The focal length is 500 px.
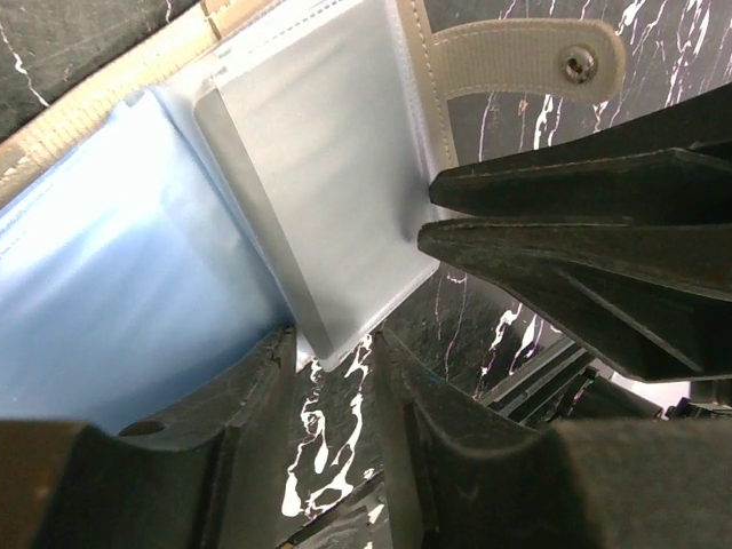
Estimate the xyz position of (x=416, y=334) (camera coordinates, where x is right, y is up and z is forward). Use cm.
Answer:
(2.1, -2.5, 21.0)

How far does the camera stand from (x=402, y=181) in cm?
14.2

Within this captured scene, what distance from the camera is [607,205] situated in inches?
5.13

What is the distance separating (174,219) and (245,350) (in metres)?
0.045

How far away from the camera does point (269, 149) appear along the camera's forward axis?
0.108 metres

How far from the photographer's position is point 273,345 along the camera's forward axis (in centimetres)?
12.2

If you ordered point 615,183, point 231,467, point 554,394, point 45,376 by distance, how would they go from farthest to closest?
point 554,394, point 615,183, point 45,376, point 231,467

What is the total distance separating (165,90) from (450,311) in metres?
0.159

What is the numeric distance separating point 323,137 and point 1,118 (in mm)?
64

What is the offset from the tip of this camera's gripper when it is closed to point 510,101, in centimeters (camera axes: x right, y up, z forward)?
(6.6, 8.5, 4.3)

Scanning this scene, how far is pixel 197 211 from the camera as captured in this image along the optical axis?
0.343ft

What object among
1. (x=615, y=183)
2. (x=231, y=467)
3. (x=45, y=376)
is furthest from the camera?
(x=615, y=183)

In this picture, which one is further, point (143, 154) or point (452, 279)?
point (452, 279)

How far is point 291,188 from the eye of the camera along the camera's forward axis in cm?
11.6

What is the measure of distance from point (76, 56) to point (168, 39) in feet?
0.057

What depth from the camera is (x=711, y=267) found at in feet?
0.328

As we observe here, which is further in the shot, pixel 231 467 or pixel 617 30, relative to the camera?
pixel 617 30

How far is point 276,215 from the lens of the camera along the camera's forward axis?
11.6cm

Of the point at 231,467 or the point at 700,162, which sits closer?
the point at 231,467

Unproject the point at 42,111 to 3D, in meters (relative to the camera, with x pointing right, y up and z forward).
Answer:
(-0.058, 0.029, 0.085)

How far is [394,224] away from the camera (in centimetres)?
14.5

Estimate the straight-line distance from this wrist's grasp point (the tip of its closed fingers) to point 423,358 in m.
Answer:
0.084

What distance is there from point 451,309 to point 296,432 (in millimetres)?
88

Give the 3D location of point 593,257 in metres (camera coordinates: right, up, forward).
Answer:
(0.052, 0.004, 0.116)

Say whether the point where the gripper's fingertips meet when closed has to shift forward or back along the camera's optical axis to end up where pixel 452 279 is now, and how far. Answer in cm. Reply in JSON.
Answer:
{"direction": "forward", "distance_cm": 6.5}

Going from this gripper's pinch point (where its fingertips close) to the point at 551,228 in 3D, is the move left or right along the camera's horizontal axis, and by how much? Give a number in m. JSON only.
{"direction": "right", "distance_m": 0.056}

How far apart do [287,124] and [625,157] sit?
79 millimetres
